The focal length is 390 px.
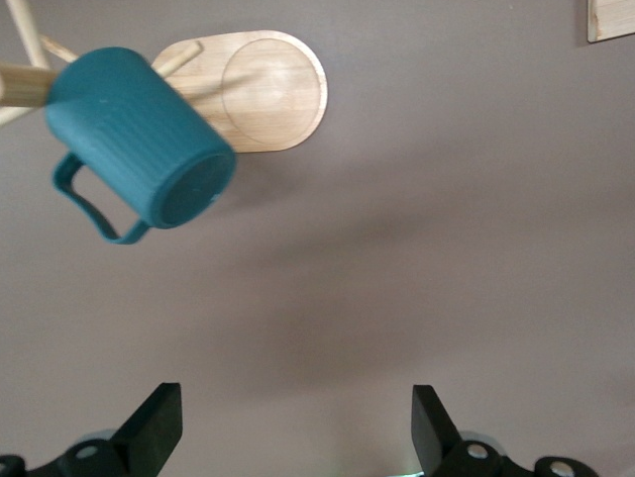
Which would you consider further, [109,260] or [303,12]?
[109,260]

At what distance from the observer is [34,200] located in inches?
20.89

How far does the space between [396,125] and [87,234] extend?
0.444m

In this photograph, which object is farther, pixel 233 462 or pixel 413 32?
pixel 233 462

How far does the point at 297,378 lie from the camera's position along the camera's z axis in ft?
2.003

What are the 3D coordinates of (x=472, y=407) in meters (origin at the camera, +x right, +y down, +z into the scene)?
(0.252, 0.274, 0.623)

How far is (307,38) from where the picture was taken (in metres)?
0.463

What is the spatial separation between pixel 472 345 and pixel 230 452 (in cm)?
44.0

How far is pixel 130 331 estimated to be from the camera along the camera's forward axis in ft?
1.939

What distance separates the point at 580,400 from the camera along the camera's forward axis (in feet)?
2.017

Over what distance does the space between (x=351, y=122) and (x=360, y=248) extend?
6.58 inches

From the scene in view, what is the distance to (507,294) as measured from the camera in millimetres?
560

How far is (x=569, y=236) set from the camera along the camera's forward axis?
53.2cm

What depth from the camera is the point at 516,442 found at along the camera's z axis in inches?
25.31

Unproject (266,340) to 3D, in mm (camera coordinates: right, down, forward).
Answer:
(-78, 154, 591)

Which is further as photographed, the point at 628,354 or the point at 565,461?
the point at 628,354

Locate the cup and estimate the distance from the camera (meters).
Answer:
(138, 133), 0.240 meters

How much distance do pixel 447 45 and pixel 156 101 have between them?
361 millimetres
